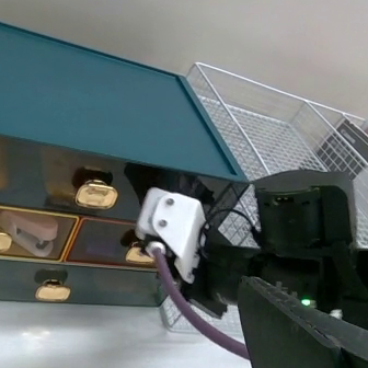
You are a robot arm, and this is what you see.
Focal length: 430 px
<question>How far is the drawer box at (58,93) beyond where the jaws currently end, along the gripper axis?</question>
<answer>304 millimeters</answer>
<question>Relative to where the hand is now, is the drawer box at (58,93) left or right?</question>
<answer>left</answer>
